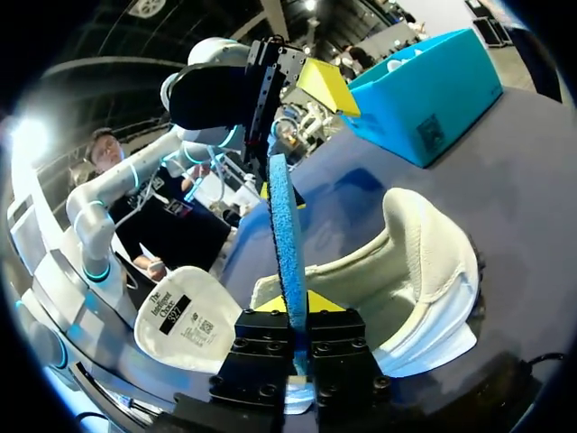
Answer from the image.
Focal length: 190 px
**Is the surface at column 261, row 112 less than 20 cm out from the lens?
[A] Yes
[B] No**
[A] Yes

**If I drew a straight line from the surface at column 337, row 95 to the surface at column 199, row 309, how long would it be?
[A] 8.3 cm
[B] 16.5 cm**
[B] 16.5 cm

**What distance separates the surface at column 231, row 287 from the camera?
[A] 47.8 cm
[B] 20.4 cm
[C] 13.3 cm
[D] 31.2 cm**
[A] 47.8 cm

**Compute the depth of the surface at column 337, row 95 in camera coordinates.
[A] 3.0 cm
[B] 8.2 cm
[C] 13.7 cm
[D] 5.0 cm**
[B] 8.2 cm

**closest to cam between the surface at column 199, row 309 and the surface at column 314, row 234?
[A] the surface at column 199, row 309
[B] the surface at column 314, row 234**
[A] the surface at column 199, row 309

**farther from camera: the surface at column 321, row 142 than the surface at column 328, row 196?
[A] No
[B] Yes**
[B] Yes

